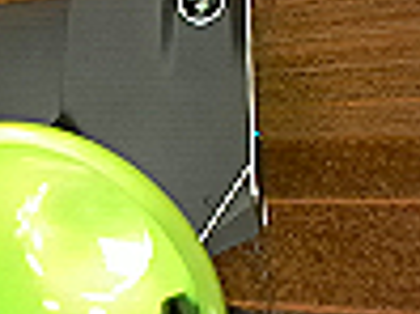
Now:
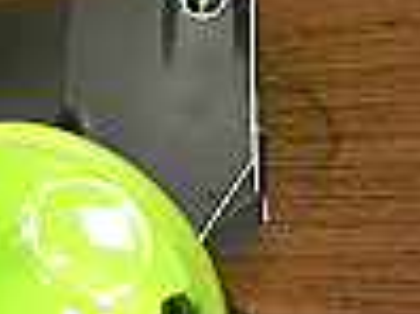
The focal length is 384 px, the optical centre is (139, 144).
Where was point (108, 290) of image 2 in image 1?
moved
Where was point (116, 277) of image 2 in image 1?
moved
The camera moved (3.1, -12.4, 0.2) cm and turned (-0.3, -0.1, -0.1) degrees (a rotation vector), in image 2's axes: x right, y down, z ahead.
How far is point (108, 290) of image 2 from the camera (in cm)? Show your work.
In image 1: it moved, so can't triangulate
Depth by eye ≈ 16.0 cm
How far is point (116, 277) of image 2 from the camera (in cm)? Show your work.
In image 1: it moved, so can't triangulate
Depth by eye ≈ 16.1 cm
